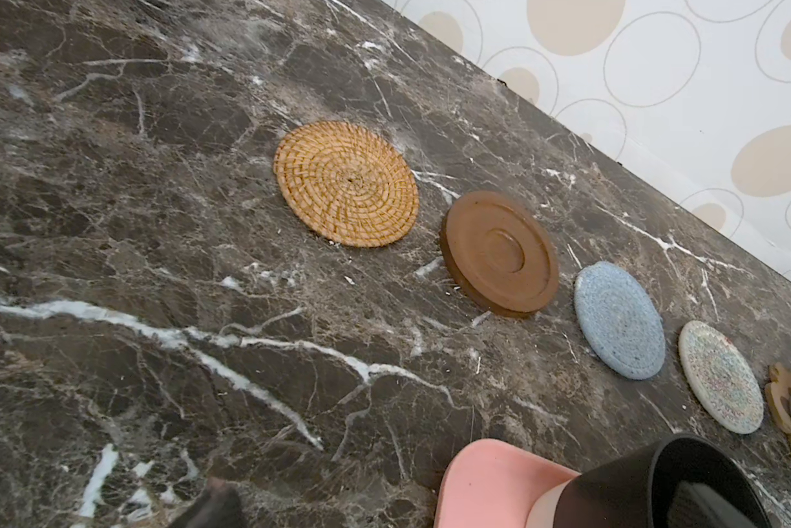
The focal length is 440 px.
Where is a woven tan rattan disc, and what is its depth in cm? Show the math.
Location: (345, 178)
Edges: (294, 130), (400, 237)
Apparent size = √((400 − 294)² + (237 − 130)²) = 151 px
Real size ≈ 10.5 cm
Distance = focal length × real size ÷ apparent size = 440 × 10.5 ÷ 151 = 30.6 cm
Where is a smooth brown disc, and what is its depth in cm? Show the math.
Location: (500, 259)
Edges: (454, 203), (543, 306)
Apparent size = √((543 − 454)² + (306 − 203)²) = 136 px
Real size ≈ 10.6 cm
Distance = focal length × real size ÷ apparent size = 440 × 10.6 ÷ 136 = 34.3 cm
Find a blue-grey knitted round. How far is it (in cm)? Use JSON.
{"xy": [616, 316], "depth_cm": 39.5}
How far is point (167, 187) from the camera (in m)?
0.256
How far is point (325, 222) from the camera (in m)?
0.292
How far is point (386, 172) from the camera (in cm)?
34.2
